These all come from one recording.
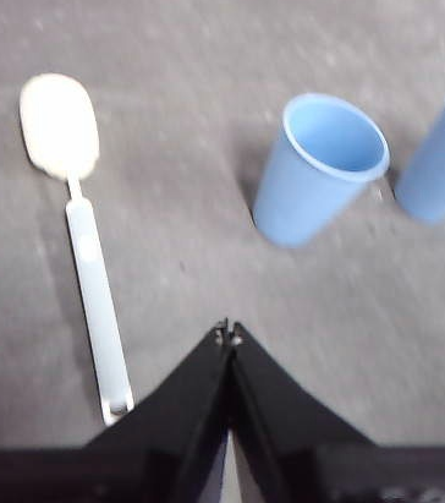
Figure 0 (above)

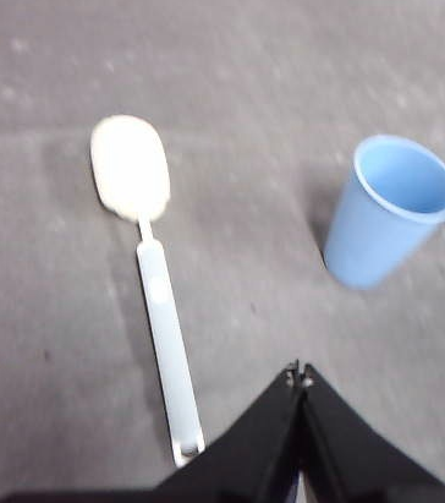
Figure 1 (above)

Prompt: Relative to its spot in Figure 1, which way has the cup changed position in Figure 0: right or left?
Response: left

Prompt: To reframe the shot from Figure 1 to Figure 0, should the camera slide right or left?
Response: right

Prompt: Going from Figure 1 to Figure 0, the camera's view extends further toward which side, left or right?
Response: right

